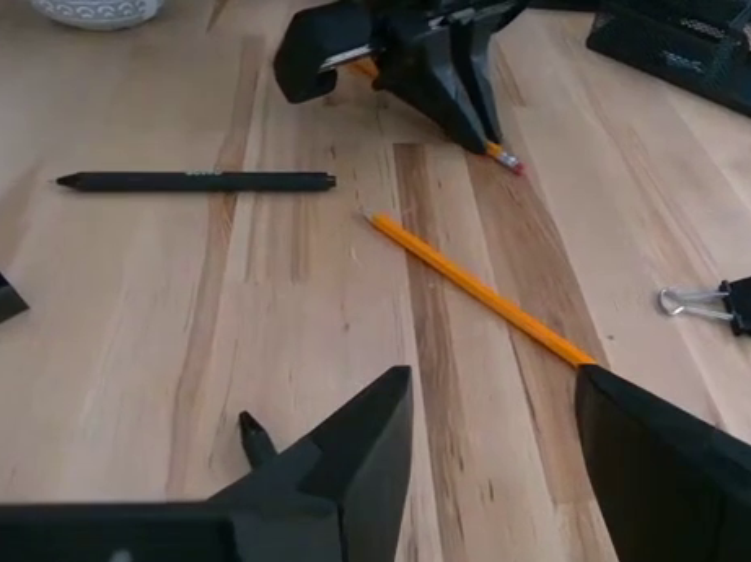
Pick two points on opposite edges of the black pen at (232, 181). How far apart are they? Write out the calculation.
True size ≈ 14.0 cm
Endpoints: (57, 181), (334, 181)
Size in pixels = 334 - 57 = 277 px
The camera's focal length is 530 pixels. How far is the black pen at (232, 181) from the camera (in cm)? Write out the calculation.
Depth = focal length × true size / size in pixels = 530 × 14.0 / 277 = 26.8 cm
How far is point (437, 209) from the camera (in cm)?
29.6
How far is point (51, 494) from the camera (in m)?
0.178
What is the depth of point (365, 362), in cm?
22.7
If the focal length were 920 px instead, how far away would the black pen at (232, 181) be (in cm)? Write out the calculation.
Depth = focal length × true size / size in pixels = 920 × 14.0 / 277 = 46.5 cm
